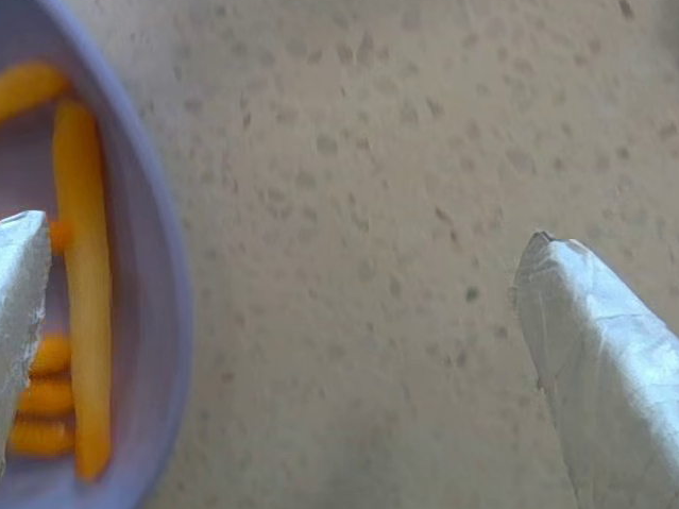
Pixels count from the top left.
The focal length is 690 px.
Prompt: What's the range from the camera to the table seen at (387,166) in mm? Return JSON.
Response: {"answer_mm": 162}

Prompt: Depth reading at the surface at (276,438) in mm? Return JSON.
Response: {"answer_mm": 186}

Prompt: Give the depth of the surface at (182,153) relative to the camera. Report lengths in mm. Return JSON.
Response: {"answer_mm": 156}

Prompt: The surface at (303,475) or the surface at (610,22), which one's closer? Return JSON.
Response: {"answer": "surface at (610,22)"}

